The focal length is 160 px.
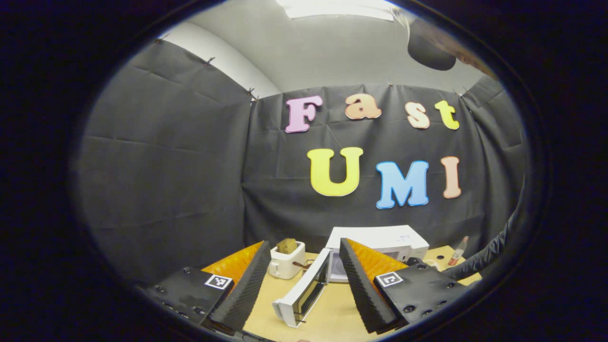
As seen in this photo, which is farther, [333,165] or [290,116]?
[290,116]

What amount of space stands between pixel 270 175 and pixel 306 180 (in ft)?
0.833

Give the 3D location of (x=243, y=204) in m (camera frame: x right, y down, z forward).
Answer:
(-0.435, 0.247, 1.014)

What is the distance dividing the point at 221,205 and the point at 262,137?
626 millimetres

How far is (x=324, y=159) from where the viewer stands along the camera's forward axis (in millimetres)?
943

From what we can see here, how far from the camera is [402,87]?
870 millimetres

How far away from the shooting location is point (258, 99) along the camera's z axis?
121.8cm

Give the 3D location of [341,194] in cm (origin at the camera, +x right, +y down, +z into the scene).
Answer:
(22.4, 14.0, 88.0)

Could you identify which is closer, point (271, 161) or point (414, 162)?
point (414, 162)

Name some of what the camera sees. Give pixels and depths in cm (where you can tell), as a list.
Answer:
- microwave oven [380, 240]: 52.7 cm
- small bottle [458, 251]
- dark sleeve [489, 254]
- bench [327, 313]
- white toaster [285, 260]: 55.8 cm

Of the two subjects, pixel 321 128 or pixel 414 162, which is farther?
pixel 321 128

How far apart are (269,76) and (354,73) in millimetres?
1572

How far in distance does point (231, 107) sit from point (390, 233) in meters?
1.361

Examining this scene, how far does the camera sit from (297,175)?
97.8 centimetres

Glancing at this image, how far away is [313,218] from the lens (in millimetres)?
899

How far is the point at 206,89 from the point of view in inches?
28.16

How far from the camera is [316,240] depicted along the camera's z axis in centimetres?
86.7

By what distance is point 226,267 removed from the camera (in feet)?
0.264
